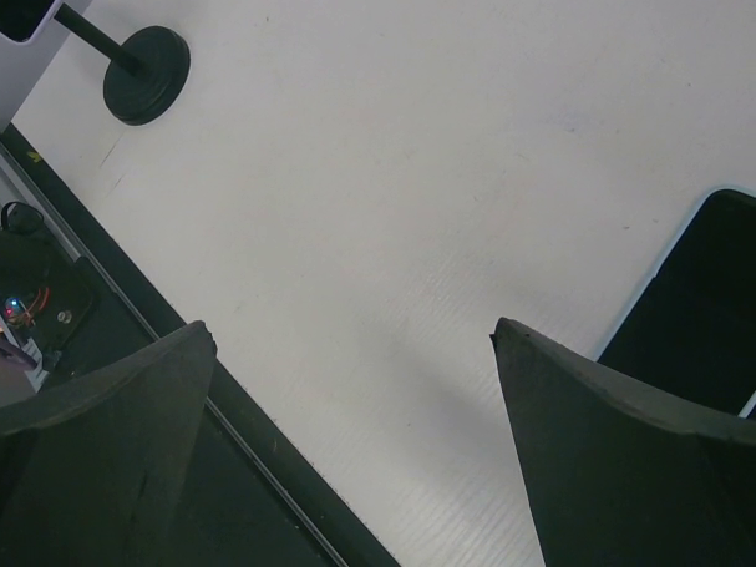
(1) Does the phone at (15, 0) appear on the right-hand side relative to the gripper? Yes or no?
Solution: No
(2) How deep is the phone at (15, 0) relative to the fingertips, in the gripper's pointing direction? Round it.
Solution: 33 cm
